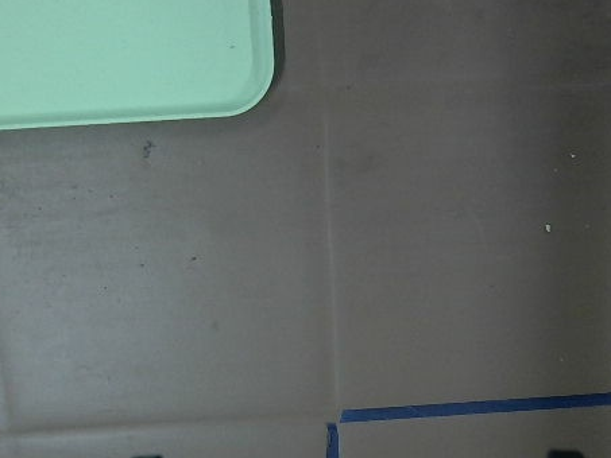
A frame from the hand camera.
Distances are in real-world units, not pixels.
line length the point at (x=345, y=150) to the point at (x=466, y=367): 0.19 meters
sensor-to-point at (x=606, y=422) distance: 0.48 meters
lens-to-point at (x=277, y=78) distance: 0.42 meters
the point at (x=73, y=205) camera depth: 0.44 meters
